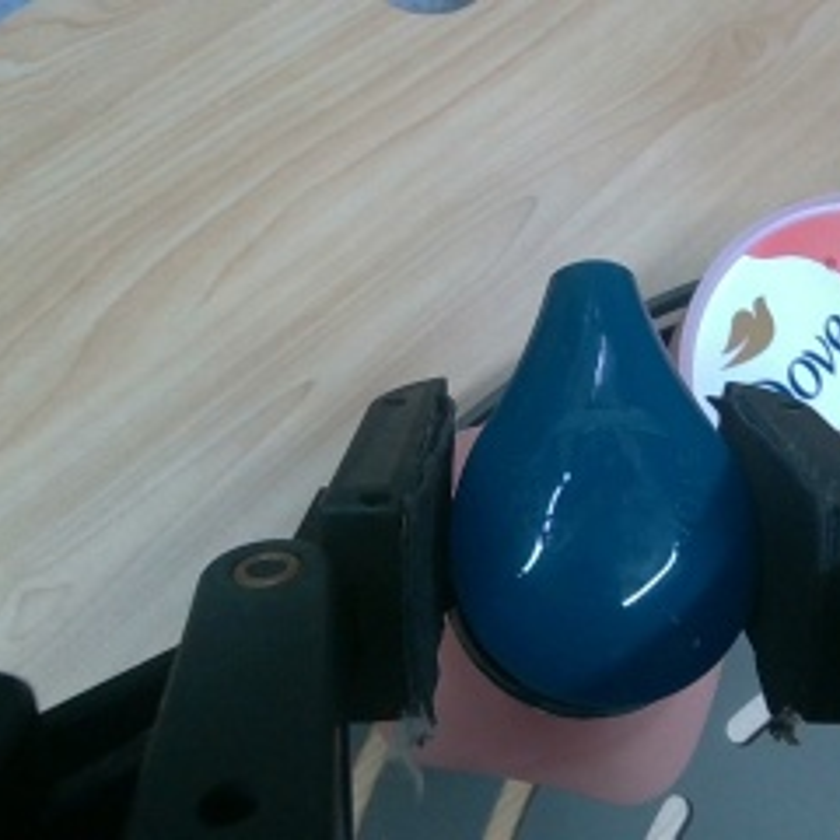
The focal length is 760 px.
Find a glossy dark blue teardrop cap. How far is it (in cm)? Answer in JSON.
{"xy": [603, 579], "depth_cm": 8.6}
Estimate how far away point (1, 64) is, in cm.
27.3
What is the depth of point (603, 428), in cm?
9.1
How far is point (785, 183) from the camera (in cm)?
26.6
